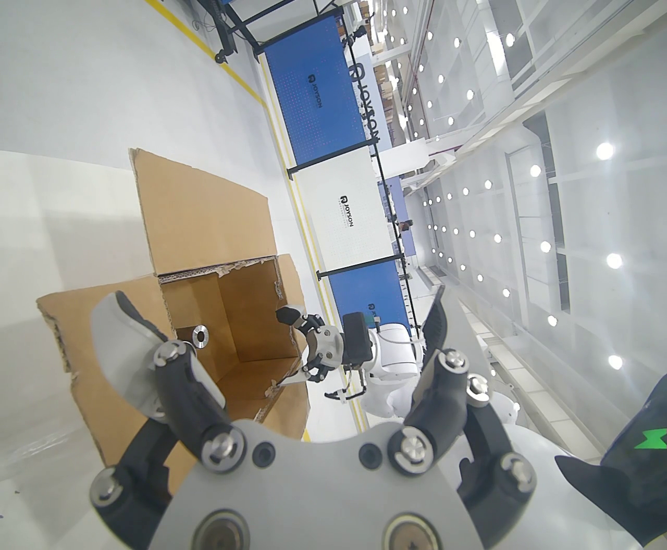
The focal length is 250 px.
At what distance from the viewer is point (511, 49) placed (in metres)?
3.79

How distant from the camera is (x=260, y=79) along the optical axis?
2.89m

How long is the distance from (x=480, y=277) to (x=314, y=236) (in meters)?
5.60

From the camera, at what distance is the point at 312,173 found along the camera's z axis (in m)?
3.06

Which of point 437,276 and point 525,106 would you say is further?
point 437,276

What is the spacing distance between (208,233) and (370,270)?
9.888ft

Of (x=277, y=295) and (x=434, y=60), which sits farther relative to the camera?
(x=434, y=60)

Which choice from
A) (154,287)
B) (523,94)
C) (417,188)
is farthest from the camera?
(417,188)

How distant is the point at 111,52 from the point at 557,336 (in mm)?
7020

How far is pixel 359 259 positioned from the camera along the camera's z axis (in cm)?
318.6

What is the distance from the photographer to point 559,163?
3926mm

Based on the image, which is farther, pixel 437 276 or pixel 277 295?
pixel 437 276

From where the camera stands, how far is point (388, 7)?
5520mm

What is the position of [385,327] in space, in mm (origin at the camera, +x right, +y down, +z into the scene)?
(133, 97, 500)

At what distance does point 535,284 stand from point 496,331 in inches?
65.57

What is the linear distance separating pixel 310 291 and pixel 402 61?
6.93 metres

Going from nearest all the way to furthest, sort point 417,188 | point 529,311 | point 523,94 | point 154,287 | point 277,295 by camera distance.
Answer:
point 154,287, point 277,295, point 523,94, point 529,311, point 417,188

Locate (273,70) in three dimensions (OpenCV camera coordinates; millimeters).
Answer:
(-536, -2500, 2869)

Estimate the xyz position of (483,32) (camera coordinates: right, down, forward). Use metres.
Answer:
(2.915, -4.365, 3.987)

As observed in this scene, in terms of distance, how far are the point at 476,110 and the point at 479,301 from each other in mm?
4580

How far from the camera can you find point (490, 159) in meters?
5.38

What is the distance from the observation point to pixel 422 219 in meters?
7.13

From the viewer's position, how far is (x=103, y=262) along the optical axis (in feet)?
1.09
